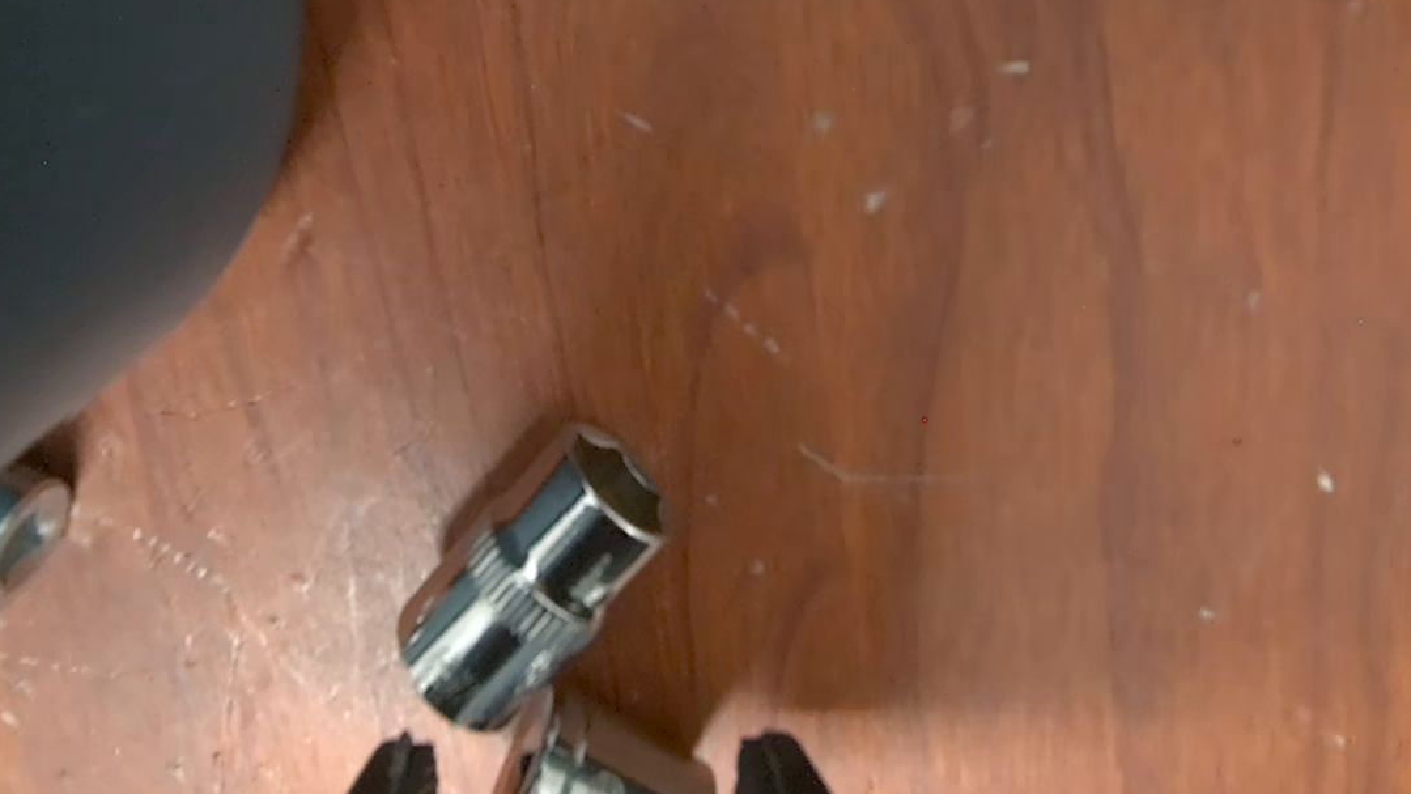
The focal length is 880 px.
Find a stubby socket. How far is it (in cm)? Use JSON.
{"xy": [500, 619], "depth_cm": 8.7}
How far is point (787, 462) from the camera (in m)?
0.097
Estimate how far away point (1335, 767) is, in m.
0.101
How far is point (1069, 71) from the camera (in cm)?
8.5
